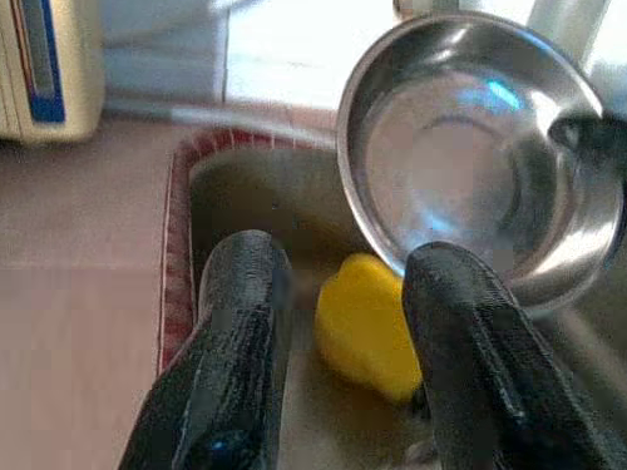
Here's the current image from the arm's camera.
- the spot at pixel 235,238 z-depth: 97 mm
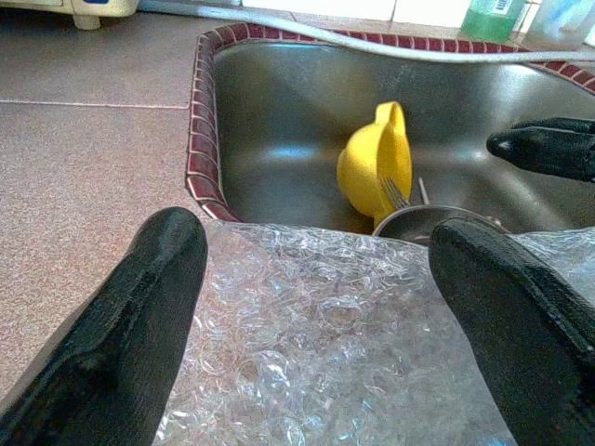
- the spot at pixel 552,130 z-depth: 241 mm
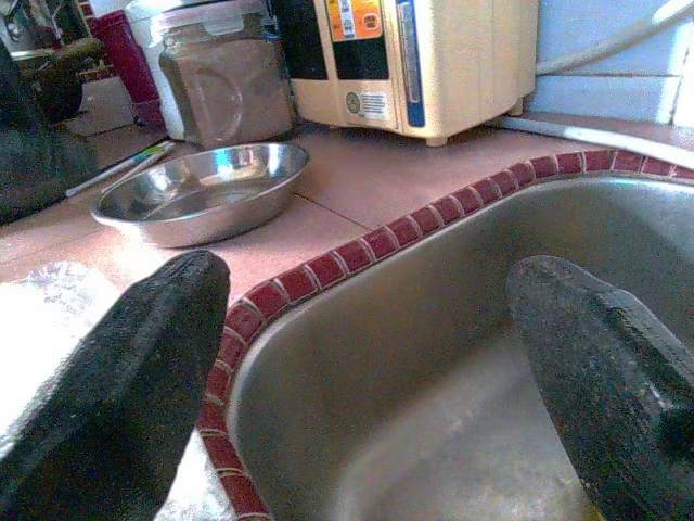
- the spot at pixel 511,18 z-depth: 347 mm
